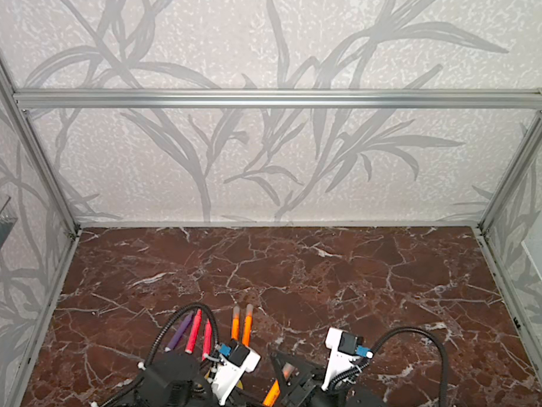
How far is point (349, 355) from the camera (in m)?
0.63
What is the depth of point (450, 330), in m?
1.02
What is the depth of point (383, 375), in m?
0.95
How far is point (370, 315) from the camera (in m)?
1.05
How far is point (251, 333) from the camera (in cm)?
101.4
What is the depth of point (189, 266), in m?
1.15
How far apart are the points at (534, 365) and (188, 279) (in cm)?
83.6
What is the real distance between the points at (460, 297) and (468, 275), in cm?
8.0
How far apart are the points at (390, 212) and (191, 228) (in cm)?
57.6
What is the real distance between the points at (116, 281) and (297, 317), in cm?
47.0
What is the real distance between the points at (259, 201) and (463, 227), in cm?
59.6
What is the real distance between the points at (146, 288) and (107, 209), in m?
0.30
